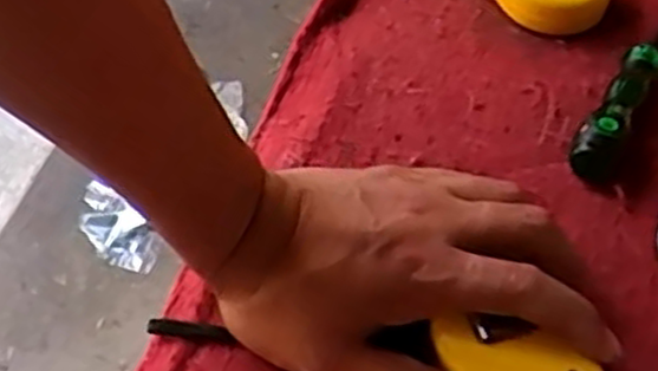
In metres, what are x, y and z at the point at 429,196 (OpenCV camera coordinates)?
(0.046, 0.005, 0.402)

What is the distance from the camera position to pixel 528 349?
1.241 feet

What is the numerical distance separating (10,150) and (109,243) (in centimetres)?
27.6

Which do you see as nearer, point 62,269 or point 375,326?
point 375,326

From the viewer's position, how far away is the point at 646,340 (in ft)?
1.36

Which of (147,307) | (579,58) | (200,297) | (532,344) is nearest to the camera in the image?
(532,344)

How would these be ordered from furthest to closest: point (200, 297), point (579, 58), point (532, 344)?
point (579, 58), point (200, 297), point (532, 344)

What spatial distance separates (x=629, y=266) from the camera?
17.45 inches

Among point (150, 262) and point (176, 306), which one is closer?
point (176, 306)

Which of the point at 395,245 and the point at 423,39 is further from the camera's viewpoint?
the point at 423,39

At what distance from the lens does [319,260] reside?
0.38 meters

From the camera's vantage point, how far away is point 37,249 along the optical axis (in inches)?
55.81

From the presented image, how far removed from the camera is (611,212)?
0.46m

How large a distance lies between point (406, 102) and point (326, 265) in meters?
0.16

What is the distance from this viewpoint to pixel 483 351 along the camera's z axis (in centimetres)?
37.8

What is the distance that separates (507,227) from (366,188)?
6.7 centimetres

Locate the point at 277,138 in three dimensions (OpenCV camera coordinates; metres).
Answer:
(-0.029, -0.026, 0.484)

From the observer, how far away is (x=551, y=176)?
0.48 m

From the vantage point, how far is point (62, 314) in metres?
1.34

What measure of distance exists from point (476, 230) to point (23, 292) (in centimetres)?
112.8

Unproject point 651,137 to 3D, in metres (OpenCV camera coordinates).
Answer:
(0.178, -0.027, 0.484)

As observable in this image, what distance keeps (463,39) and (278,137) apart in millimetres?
141

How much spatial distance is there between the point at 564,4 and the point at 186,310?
0.972 ft
